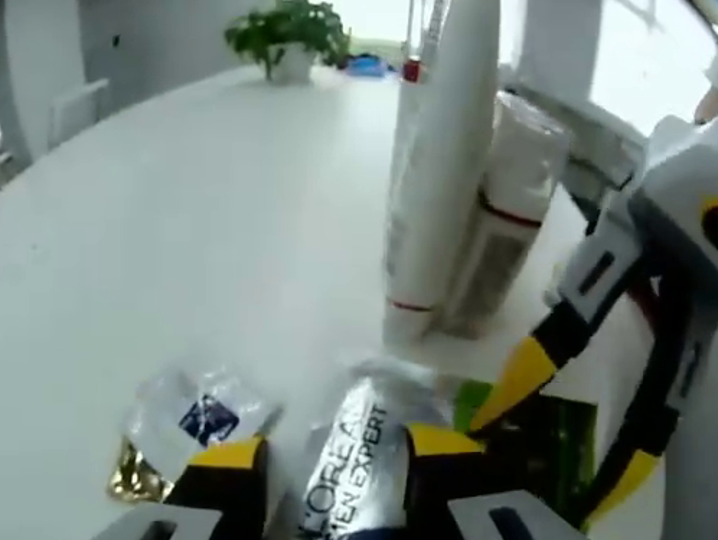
how much behind point (472, 361) is point (188, 101)
1: 85.9 cm
2: 49.0 cm
3: 27.9 cm
Answer:
2
What's the range from the camera to point (498, 279)?
1: 2.7 cm
2: 1.2 cm
3: 13.1 cm
4: 6.0 cm
Answer:
3
What is the depth value of point (391, 455)?
1: 11.0 cm
2: 4.0 cm
3: 6.6 cm
Answer:
1
